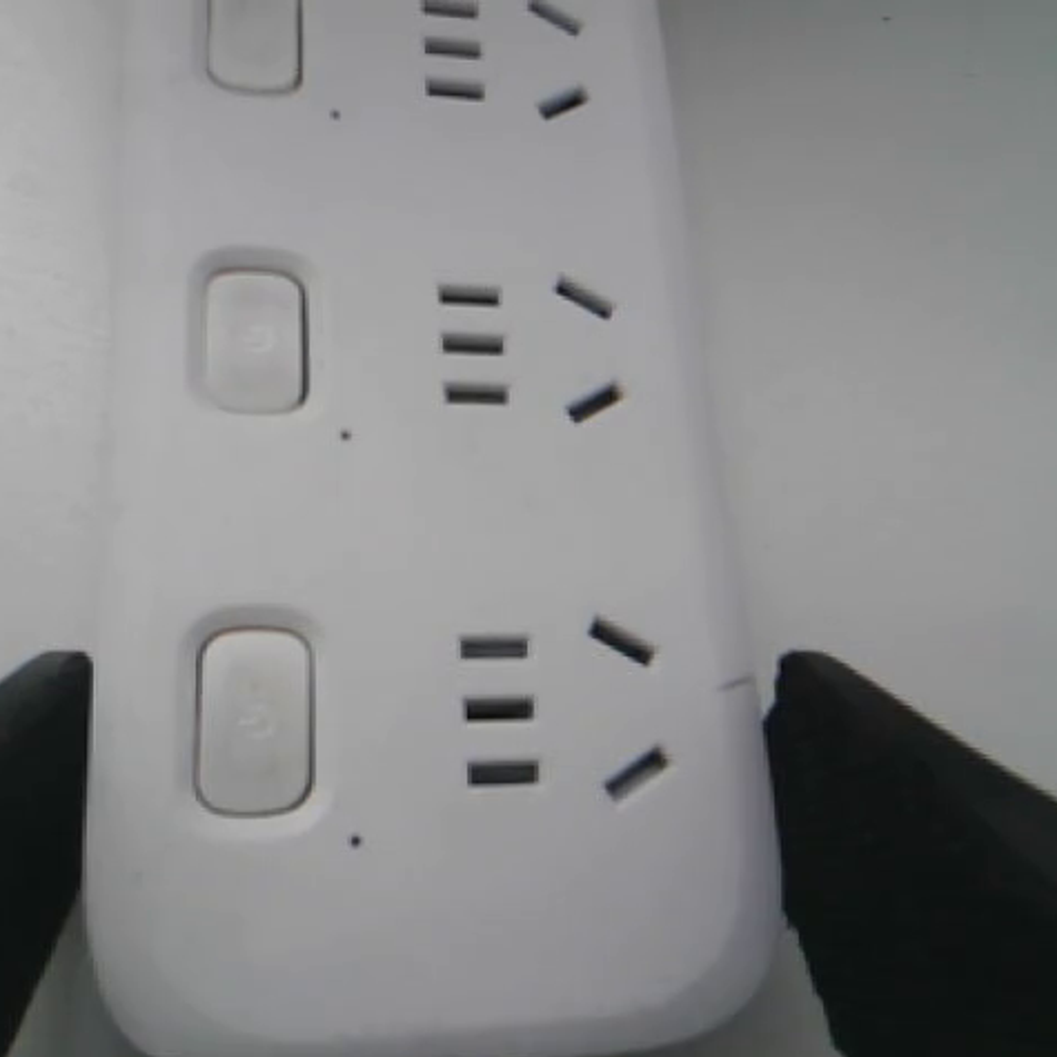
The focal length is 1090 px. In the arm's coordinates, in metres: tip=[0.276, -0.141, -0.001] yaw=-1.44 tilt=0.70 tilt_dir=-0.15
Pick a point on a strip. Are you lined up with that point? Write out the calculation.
Strip: pixel (432, 512)
Where the gripper would land if it went straight down: (443, 776)
Gap right in the image ≈ -0.004 m
Gap up in the image ≈ 0.027 m
Image right, in the arm's axes = (cos(yaw), sin(yaw)) = (cos(-1.44), sin(-1.44)) = (0.130, -0.991)
Image up, in the arm's axes = (-sin(yaw), cos(yaw)) = (0.991, 0.130)
Move = gap right × image right + gap up × image up = -0.004 × (0.130, -0.991) + 0.027 × (0.991, 0.130) = (0.026, 0.007) m
Goal = tip + move = (0.276, -0.141) + (0.026, 0.007) = (0.302, -0.134) m
Length of the move = √(0.026² + 0.007²) = 0.027 m
Lined up (within 0.02 m)? 0.027 ≥ 0.02, so no
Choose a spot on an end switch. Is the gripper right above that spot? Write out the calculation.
End switch: pixel (254, 717)
Where the gripper would land if it went straight down: (443, 776)
Gap right in the image ≈ -0.022 m
Gap up in the image ≈ 0.005 m
Image right, in the arm's axes = (cos(yaw), sin(yaw)) = (cos(-1.44), sin(-1.44)) = (0.130, -0.991)
Image up, in the arm's axes = (-sin(yaw), cos(yaw)) = (0.991, 0.130)
Move = gap right × image right + gap up × image up = -0.022 × (0.130, -0.991) + 0.005 × (0.991, 0.130) = (0.002, 0.022) m
Goal = tip + move = (0.276, -0.141) + (0.002, 0.022) = (0.278, -0.119) m
Length of the move = √(0.002² + 0.022²) = 0.022 m
Lined up (within 0.02 m)? 0.022 ≥ 0.02, so no
